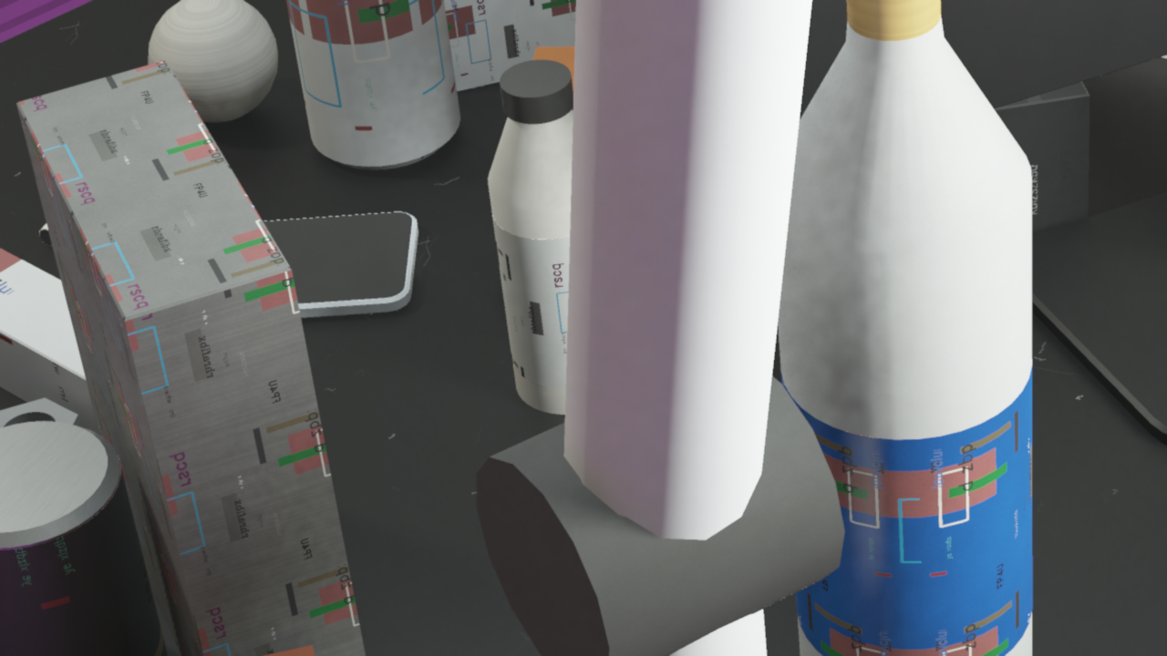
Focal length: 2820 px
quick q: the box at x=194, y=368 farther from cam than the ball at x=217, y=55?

no

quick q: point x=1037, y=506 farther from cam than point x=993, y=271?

yes

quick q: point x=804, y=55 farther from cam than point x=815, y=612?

no

